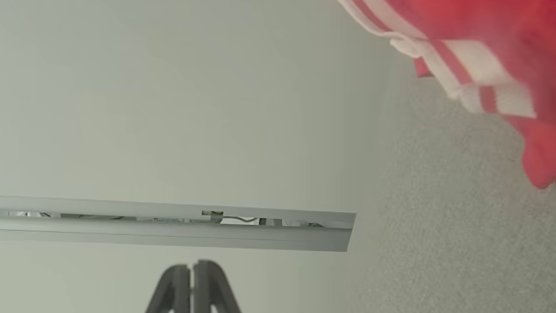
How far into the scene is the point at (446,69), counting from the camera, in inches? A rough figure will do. 6 inches.
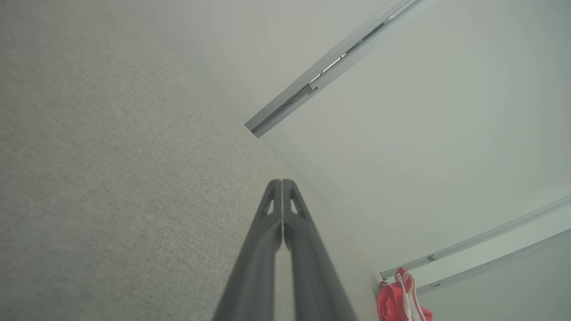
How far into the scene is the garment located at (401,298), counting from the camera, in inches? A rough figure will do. 17 inches.
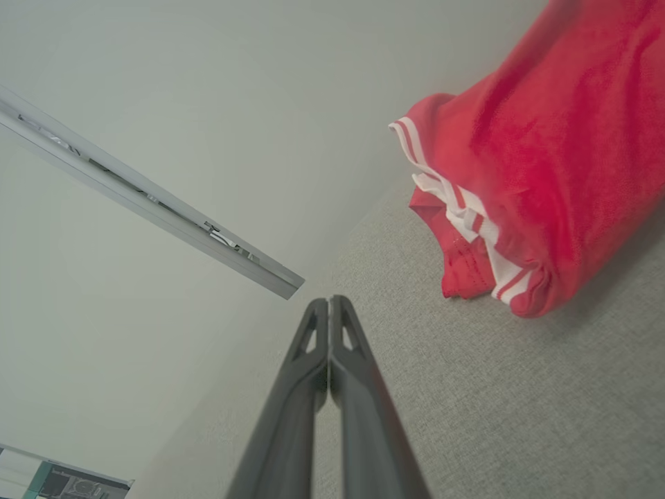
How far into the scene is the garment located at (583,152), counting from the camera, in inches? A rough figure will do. 6 inches.
